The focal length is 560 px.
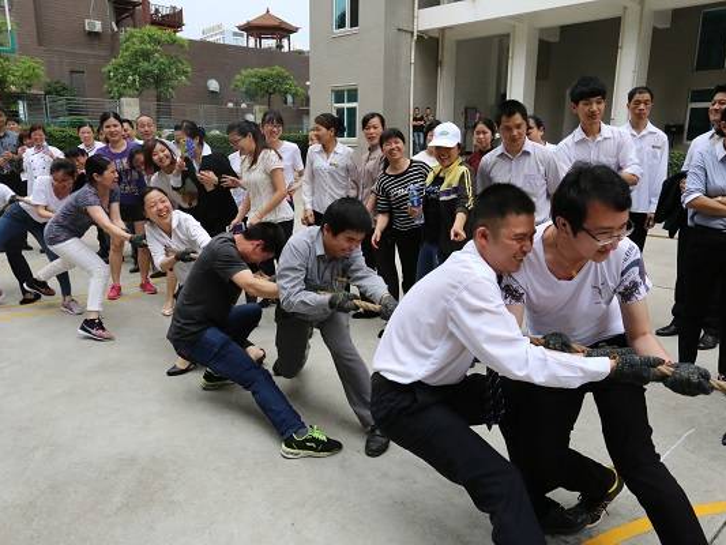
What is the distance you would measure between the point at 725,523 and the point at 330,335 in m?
1.80

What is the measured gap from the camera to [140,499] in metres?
2.29

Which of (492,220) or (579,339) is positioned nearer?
(492,220)

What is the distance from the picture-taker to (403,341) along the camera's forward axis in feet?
6.15

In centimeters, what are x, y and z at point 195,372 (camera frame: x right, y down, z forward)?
(-106, 64, 361)

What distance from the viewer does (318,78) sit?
637 inches

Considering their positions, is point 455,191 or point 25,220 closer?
point 455,191

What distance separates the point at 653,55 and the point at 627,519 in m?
15.1

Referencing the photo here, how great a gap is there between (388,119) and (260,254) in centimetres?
1243

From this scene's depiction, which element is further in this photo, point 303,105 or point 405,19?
point 303,105

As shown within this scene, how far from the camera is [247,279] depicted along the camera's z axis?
281cm

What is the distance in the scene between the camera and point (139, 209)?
541cm

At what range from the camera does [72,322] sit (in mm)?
4583

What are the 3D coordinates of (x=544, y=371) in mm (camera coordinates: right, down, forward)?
(527, 287, 1629)

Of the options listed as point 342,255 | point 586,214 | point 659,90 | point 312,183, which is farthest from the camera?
point 659,90

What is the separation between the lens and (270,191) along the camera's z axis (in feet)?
14.6

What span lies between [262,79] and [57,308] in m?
28.9

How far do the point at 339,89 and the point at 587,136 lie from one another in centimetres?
1307

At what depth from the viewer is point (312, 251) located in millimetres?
2799

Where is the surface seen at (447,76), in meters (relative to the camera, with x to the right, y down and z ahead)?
(2.21, -5.11, 14.69)

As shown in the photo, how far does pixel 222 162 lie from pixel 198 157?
4.97 feet

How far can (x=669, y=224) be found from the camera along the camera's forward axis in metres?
3.93

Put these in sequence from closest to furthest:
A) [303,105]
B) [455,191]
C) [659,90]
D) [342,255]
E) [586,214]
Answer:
1. [586,214]
2. [342,255]
3. [455,191]
4. [659,90]
5. [303,105]
